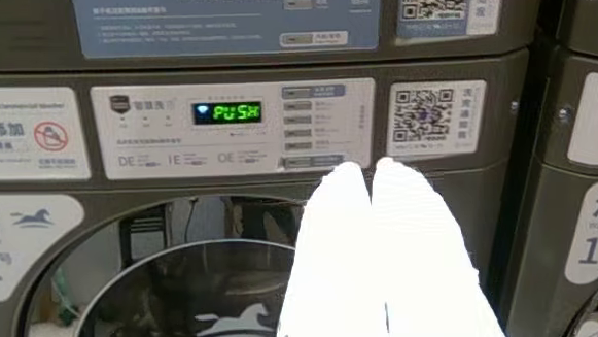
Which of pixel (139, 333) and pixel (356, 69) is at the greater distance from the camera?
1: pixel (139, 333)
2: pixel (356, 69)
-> 1
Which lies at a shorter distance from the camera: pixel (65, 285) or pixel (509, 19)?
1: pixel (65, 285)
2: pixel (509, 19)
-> 2
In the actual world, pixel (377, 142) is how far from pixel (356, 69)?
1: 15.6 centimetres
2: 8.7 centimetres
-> 2
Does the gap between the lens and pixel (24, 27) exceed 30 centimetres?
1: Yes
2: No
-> 1
